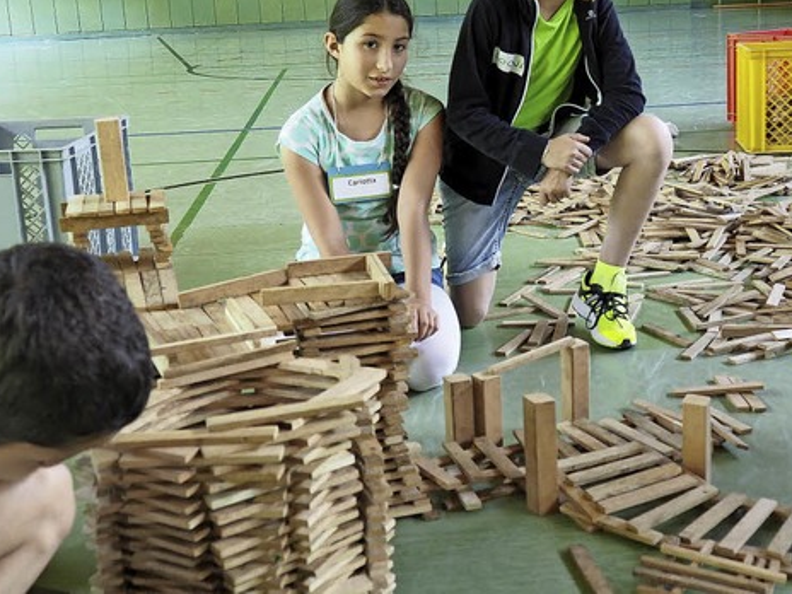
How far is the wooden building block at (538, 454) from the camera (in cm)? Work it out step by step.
Edge pixels: (539, 393), (543, 515)
Actual size: about 28.1 cm
Size in pixels = sqrt((543 - 539)^2 + (515 - 393)^2) = 122 px
Focal length: about 1090 px
Distance from the camera = focal length * actual size / size in pixels = 1090 * 28.1 / 122 = 251.1 cm
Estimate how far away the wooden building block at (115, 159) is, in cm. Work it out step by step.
Edge pixels: (108, 117), (117, 201)
Actual size: about 22.8 cm
Size in pixels = sqrt((117 - 108)^2 + (201 - 117)^2) = 84 px
Distance from the camera = focal length * actual size / size in pixels = 1090 * 22.8 / 84 = 295.9 cm
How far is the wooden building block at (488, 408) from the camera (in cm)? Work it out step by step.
Edge pixels: (489, 373), (492, 441)
Actual size: about 17.7 cm
Size in pixels = sqrt((492 - 489)^2 + (441 - 373)^2) = 68 px
Distance from the camera = focal length * actual size / size in pixels = 1090 * 17.7 / 68 = 283.7 cm
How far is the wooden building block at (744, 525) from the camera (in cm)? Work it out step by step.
Edge pixels: (772, 499), (726, 549)
Actual size: about 14.6 cm
Size in pixels = sqrt((772 - 726)^2 + (549 - 499)^2) = 68 px
Distance from the camera = focal length * actual size / size in pixels = 1090 * 14.6 / 68 = 234.0 cm
